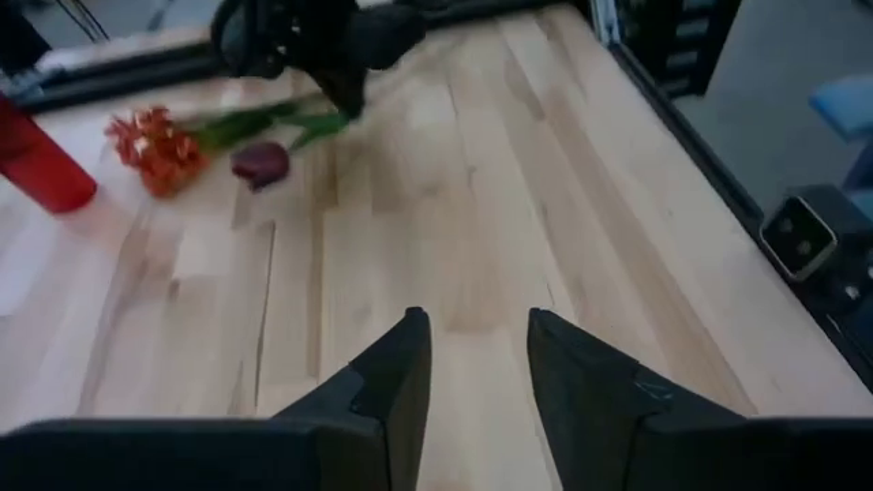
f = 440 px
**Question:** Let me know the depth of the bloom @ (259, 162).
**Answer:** Approx. 41.8 centimetres.

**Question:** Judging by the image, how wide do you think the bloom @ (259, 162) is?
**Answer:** Approx. 5.3 centimetres.

